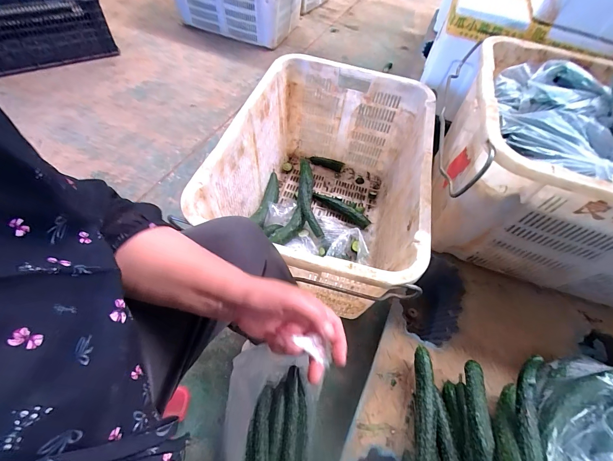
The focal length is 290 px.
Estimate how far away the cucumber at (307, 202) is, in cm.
98.1
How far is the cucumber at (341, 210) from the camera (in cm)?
98.3
